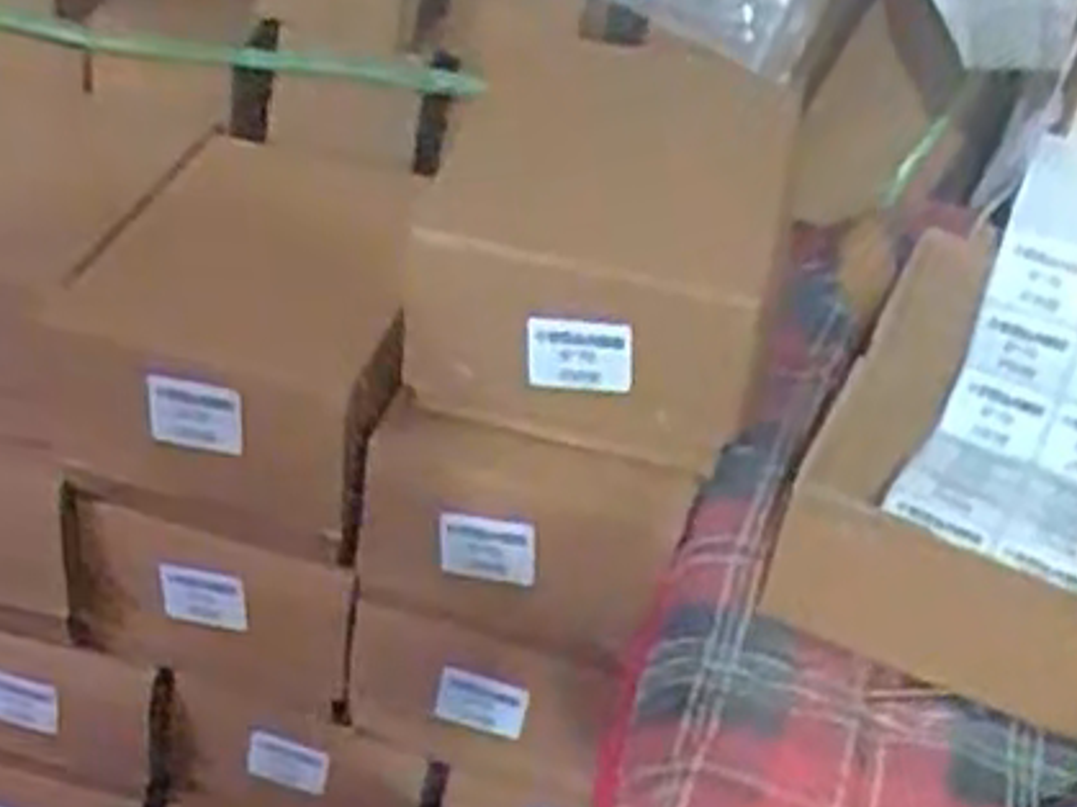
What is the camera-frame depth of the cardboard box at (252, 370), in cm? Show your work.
Edges: (222, 135), (222, 530)
True span parallel to the image plane ≈ 17.5 cm
Span in pixels = 530 - 135 = 395 px
Focal length ≈ 1600 px
Distance from the camera = focal length * true span / span in pixels = 1600 * 17.5 / 395 = 70.9 cm
